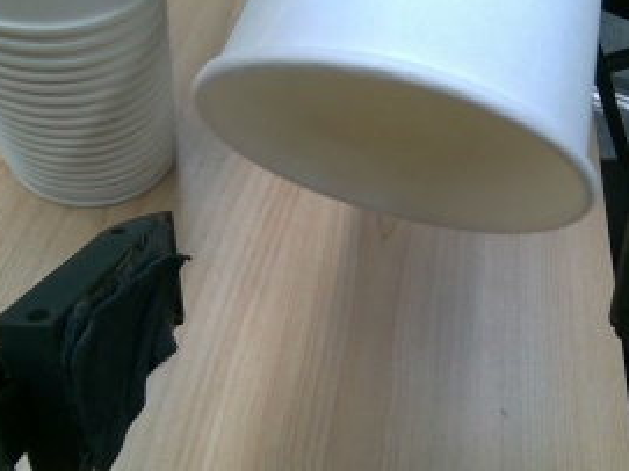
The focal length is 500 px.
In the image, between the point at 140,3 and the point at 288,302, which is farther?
the point at 288,302

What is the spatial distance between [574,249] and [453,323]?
3.48 inches

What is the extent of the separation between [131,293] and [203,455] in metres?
0.13

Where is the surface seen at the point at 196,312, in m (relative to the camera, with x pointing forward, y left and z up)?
(0.209, 0.048, -0.031)

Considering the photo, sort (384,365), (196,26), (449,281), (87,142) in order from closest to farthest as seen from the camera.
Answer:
(87,142) → (384,365) → (449,281) → (196,26)

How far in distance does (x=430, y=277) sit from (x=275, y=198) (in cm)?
8.3

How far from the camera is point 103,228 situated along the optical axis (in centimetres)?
22.0

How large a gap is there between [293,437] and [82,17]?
157 millimetres

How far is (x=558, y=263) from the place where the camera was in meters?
0.25

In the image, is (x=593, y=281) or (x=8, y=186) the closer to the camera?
(x=8, y=186)

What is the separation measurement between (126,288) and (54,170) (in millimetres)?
147

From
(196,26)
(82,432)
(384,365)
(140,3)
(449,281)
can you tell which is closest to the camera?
(82,432)

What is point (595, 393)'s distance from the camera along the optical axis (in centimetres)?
22.1

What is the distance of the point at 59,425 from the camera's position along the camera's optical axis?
70 mm

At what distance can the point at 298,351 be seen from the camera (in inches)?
8.18

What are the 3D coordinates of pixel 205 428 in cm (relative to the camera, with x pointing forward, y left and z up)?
(18.8, 4.0, -7.1)

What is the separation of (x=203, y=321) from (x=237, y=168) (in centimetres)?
7.9

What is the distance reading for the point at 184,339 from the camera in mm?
203

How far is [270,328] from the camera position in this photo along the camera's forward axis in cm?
21.0

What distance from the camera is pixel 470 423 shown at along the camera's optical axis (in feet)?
0.67

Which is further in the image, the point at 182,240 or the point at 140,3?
the point at 182,240

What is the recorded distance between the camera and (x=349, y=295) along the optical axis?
224mm

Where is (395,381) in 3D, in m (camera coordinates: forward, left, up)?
(0.208, -0.034, -0.061)
